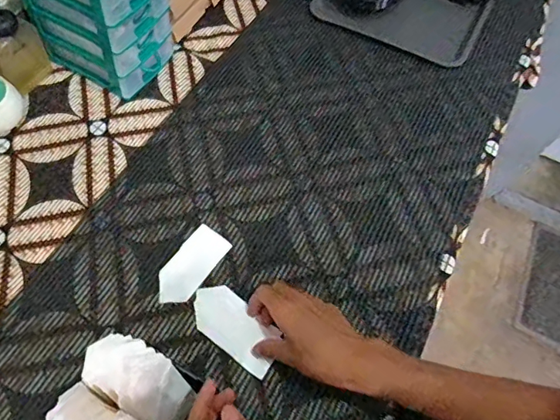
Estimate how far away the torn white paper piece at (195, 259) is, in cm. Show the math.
Edges: (218, 233), (159, 302)
Actual size ≈ 11.7 cm
Size in pixels = sqrt((218 - 159)^2 + (302 - 233)^2) = 91 px
Focal length ≈ 460 px
Depth = focal length * actual size / size in pixels = 460 * 11.7 / 91 = 59.1 cm
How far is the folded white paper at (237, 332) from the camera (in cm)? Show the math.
Edges: (194, 298), (271, 363)
Actual size ≈ 11.9 cm
Size in pixels = sqrt((271 - 194)^2 + (363 - 298)^2) = 101 px
Depth = focal length * actual size / size in pixels = 460 * 11.9 / 101 = 54.2 cm
